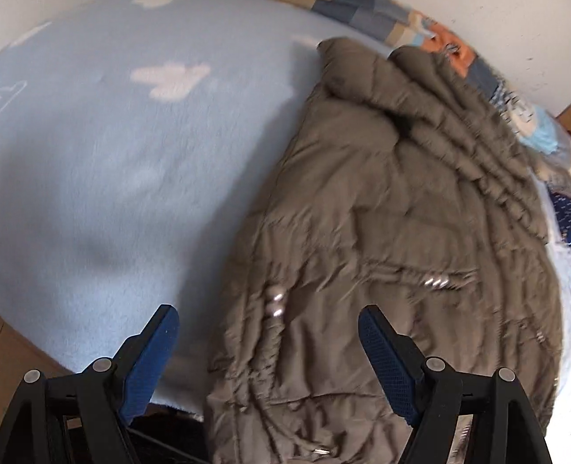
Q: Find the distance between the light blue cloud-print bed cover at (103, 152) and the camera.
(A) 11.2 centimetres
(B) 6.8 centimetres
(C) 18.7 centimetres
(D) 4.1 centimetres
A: C
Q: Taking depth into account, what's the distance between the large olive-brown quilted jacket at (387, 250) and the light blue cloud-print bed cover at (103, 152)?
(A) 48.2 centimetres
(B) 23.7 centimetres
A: B
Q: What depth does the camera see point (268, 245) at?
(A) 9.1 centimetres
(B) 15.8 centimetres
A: B
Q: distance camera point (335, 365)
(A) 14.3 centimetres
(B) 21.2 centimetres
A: A
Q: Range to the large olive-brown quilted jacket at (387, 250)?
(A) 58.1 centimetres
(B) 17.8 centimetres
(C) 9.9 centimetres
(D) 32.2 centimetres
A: B
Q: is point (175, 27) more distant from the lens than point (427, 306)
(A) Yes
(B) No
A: A
